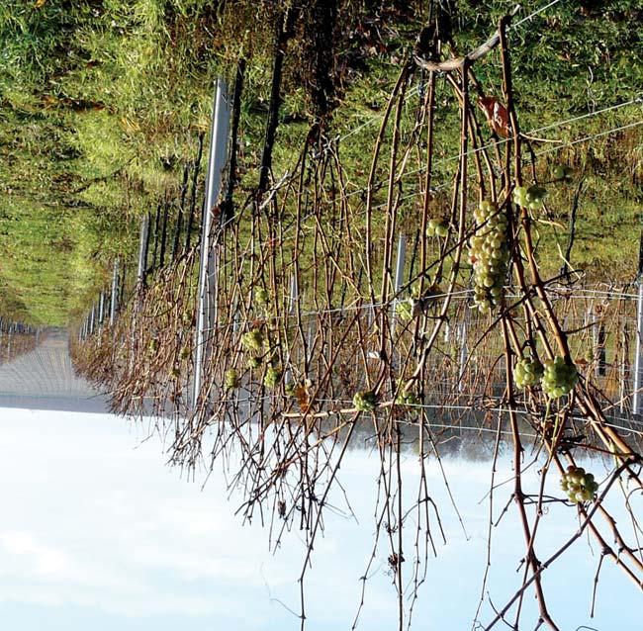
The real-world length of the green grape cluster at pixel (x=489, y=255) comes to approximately 0.6 feet.
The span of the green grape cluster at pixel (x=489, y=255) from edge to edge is 0.2 feet.
